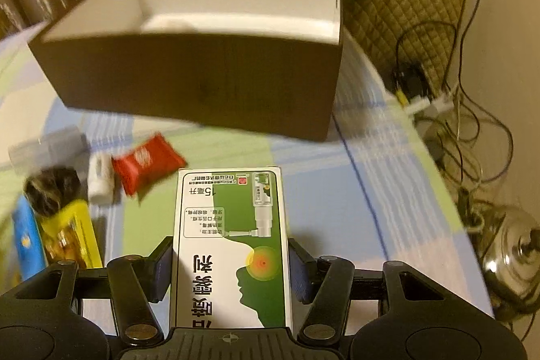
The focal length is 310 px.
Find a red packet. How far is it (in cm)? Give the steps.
Pixel: (154, 159)
Edge pixels: (120, 177), (173, 148)
Apparent size = sqrt((173 - 120)^2 + (177 - 148)^2) = 60 px
Real size ≈ 6.0 cm
Depth = focal length * real size / apparent size = 310 * 6.0 / 60 = 31.0 cm
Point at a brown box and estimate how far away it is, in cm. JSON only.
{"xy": [227, 39], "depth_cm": 22.1}
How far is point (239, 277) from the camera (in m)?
0.120
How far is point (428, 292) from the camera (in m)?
0.066
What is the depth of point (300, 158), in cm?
28.9
